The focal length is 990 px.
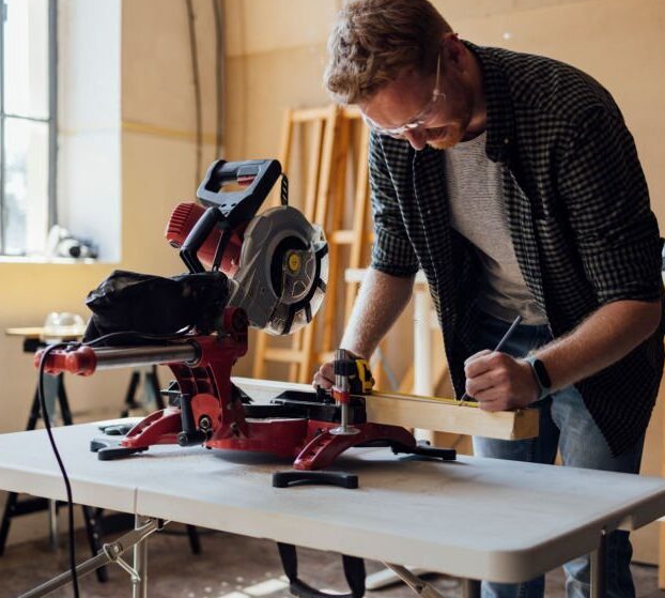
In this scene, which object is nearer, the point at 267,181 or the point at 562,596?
the point at 267,181

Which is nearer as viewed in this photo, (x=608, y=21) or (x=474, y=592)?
(x=474, y=592)

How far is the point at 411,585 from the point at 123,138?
2701 millimetres

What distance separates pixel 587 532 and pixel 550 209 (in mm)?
535

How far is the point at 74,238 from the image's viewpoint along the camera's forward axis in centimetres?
406

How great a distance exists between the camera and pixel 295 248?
5.16 feet

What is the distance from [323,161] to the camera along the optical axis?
12.8 ft

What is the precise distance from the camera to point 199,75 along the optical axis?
4272 mm

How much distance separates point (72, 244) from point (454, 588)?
1967 mm

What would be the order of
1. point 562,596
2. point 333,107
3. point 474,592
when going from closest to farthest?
point 474,592
point 562,596
point 333,107

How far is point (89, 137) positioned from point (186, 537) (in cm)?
163

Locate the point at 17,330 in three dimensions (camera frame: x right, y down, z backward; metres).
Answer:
(-1.09, 0.11, -3.44)

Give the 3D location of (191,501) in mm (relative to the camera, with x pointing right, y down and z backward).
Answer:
(-177, 254, -1253)

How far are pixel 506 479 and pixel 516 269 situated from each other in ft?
1.32

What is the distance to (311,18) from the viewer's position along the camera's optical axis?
407 cm

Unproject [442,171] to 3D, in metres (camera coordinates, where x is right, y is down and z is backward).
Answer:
(0.18, -0.21, -1.67)

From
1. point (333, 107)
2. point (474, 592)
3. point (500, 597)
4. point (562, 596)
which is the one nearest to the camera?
point (474, 592)

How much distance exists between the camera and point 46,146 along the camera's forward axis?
4036 mm

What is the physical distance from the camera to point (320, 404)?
148 centimetres

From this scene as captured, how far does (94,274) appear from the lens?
3.88 meters

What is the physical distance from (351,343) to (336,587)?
1603 millimetres

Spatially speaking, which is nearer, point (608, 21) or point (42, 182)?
point (608, 21)

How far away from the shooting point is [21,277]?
3628mm
